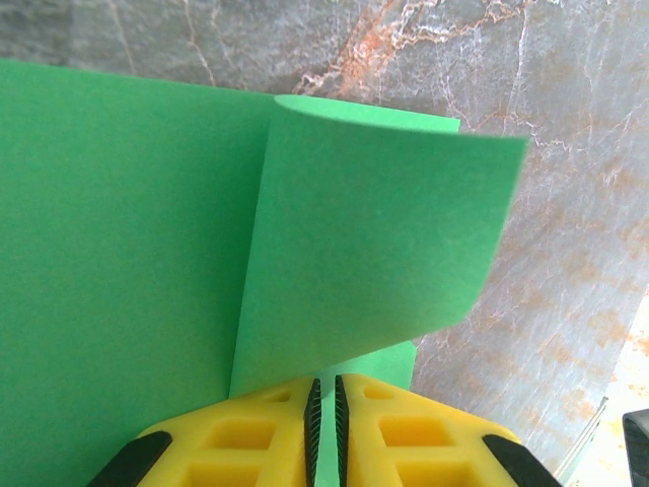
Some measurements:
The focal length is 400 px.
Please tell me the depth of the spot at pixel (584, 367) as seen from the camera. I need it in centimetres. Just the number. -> 36
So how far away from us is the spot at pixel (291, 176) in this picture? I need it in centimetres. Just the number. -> 7
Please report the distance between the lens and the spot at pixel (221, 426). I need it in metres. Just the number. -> 0.07
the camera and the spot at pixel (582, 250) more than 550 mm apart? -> nope
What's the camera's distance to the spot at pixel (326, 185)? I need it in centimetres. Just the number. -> 7
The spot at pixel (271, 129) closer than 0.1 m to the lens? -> yep
